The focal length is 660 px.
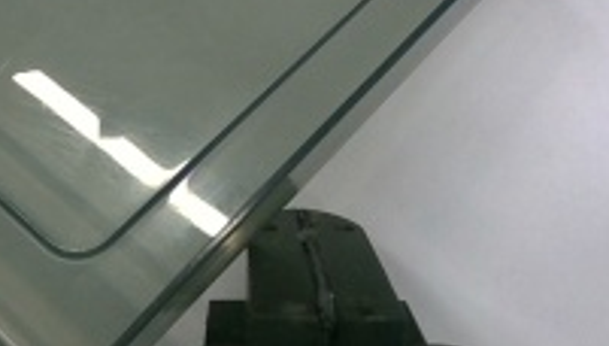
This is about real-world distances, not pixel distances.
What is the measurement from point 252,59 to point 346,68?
0.019 metres

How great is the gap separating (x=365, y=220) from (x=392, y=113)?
0.024m

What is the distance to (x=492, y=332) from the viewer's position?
0.380 ft

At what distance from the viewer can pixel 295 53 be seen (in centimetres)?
13.5

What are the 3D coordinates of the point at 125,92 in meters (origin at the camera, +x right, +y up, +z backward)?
(-0.035, 0.015, -0.126)

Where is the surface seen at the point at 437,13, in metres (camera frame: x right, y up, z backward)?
(0.027, 0.033, -0.143)

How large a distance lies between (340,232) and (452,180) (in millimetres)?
26

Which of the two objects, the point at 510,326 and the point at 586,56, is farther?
the point at 586,56

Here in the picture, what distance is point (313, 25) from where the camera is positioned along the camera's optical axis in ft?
0.453

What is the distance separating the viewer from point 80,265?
3.54 inches

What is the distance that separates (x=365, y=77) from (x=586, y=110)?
45 millimetres

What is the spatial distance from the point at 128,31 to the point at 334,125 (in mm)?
45

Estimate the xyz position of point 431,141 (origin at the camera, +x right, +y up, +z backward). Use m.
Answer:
(0.024, 0.006, -0.131)

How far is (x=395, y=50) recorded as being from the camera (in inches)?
5.42

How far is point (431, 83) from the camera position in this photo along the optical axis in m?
0.137

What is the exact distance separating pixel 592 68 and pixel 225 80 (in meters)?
0.076

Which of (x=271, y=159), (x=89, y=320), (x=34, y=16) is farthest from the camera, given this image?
(x=34, y=16)

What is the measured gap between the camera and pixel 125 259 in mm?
91

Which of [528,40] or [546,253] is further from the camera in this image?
[528,40]

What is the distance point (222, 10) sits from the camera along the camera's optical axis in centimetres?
13.7

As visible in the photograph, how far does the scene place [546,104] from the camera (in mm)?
138

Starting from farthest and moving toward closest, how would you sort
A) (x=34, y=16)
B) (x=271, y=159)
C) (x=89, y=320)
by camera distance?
(x=34, y=16)
(x=271, y=159)
(x=89, y=320)

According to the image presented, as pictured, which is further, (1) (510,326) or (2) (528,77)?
(2) (528,77)
